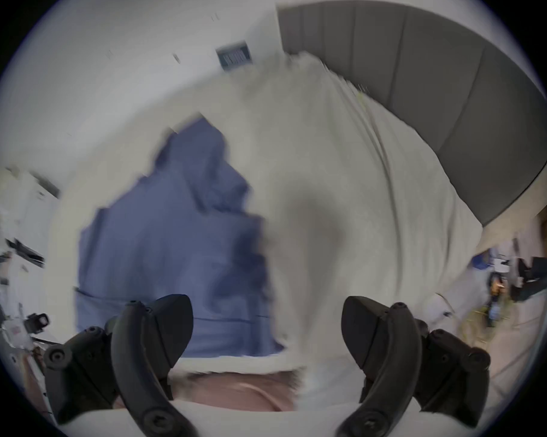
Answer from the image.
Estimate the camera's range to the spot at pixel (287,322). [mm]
203mm
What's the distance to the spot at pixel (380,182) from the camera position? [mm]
238mm
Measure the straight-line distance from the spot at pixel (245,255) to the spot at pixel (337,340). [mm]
181mm
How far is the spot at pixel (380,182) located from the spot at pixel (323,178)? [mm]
96mm
